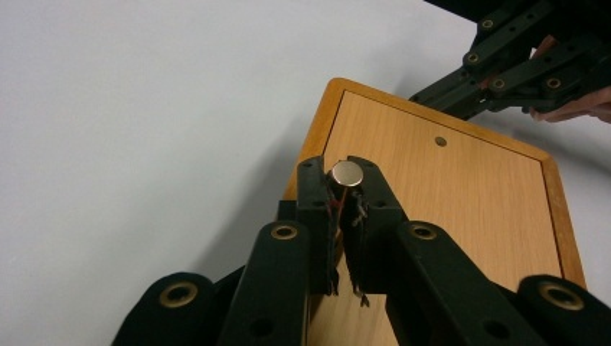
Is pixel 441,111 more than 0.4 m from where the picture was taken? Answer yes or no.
no

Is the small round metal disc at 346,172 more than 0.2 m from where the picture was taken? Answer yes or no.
no

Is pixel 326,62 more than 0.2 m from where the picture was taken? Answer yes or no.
yes

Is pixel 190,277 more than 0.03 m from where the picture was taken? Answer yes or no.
yes

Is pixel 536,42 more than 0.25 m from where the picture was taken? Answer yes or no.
no

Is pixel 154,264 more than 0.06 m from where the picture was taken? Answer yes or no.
yes

